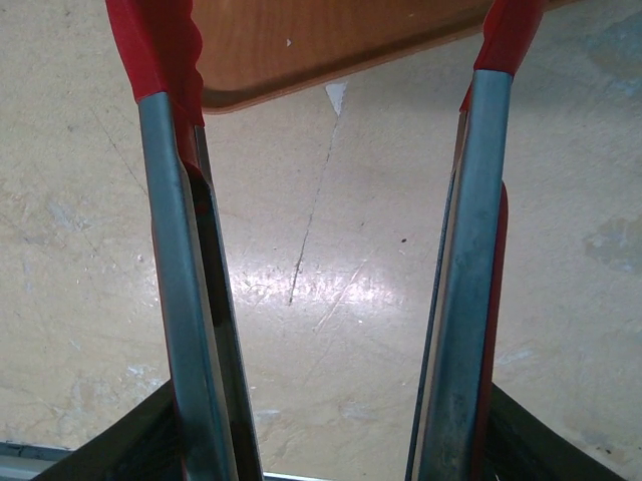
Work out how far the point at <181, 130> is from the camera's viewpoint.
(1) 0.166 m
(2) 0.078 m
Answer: 2
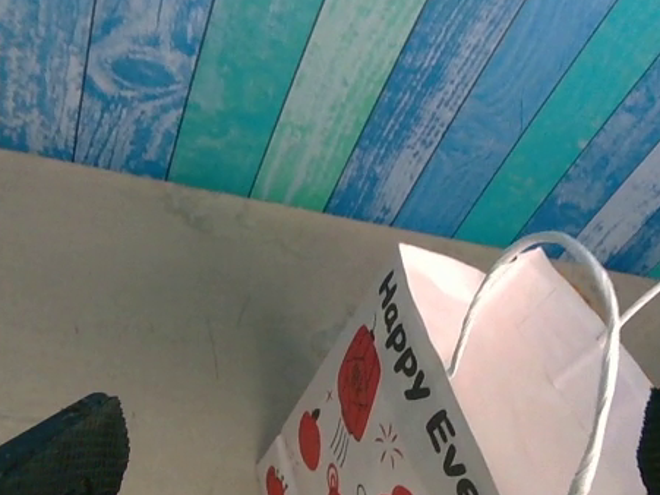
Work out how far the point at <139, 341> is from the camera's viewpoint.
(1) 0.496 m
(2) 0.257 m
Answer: 1
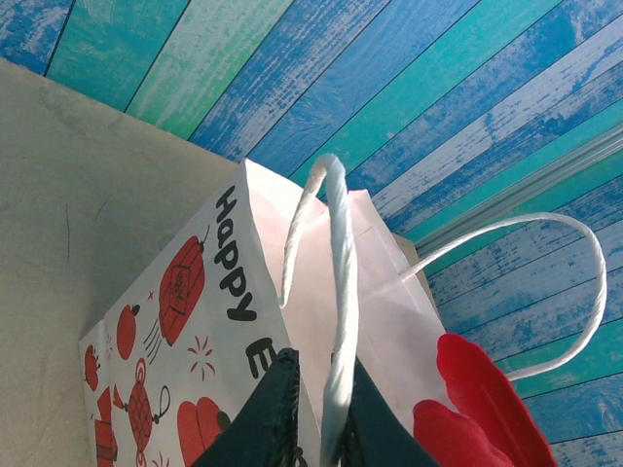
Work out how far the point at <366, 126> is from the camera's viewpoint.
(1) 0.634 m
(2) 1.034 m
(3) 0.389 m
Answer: 1
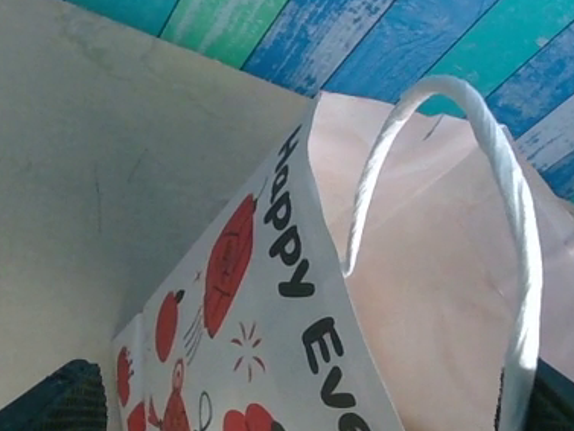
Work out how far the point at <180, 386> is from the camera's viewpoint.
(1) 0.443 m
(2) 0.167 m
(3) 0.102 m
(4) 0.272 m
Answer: 4
